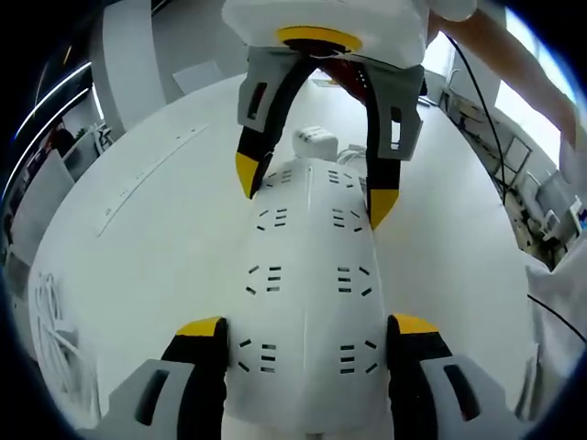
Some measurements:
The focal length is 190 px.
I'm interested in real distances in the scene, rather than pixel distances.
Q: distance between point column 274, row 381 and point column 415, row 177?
25.1 cm

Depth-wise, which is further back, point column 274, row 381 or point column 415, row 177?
point column 415, row 177

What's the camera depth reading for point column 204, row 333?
7.9 cm

